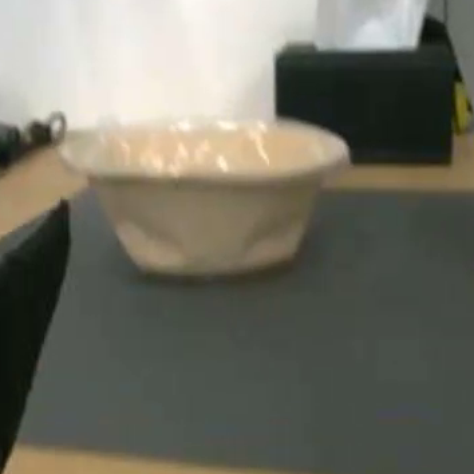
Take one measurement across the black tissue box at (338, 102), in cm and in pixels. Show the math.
Actual size ≈ 19.5 cm
Edges: (276, 102), (453, 102)
Size in pixels = 453 − 276 = 177 px
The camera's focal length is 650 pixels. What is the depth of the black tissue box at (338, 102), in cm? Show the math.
Distance = focal length × actual size / size in pixels = 650 × 19.5 / 177 = 71.6 cm
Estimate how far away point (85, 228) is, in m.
0.581
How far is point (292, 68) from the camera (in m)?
0.718
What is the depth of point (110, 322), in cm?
43.1
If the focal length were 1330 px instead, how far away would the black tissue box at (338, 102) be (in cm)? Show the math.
Distance = focal length × actual size / size in pixels = 1330 × 19.5 / 177 = 146.5 cm
